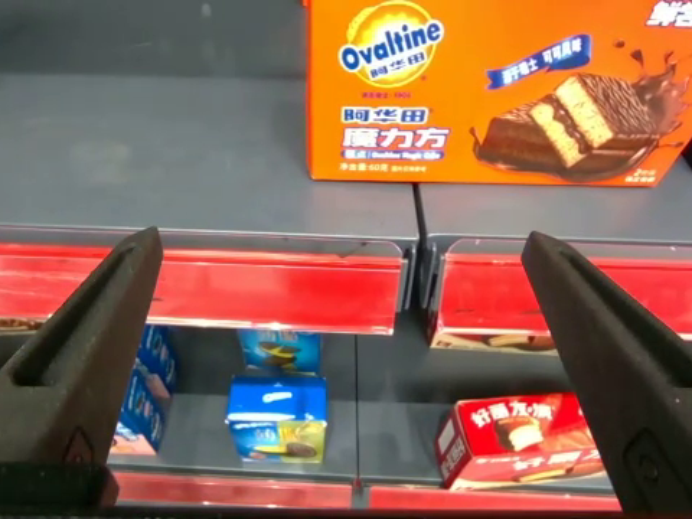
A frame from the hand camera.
### What depth does the camera see the spot at (463, 451) at?
496 mm

### What depth does the camera see the spot at (159, 59) at?
318 mm

### What depth does the camera see the spot at (492, 203) at?
247 mm

### What depth does the camera see the spot at (20, 306) at?
234 mm

### What depth does the camera see the spot at (361, 237) at?
230 mm

### What depth does the camera see the spot at (120, 216) at?
230 mm

### The spot at (65, 450) — depth?
70 mm

